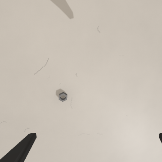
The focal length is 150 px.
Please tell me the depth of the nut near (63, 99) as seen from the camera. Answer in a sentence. It's 0.187 m away.
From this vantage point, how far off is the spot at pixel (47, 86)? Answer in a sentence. Its depth is about 0.183 m.
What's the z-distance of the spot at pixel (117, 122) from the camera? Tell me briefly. Roughly 0.210 m.
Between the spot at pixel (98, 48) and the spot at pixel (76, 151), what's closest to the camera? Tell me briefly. Should be the spot at pixel (98, 48).
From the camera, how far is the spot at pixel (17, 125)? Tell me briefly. Roughly 0.193 m.
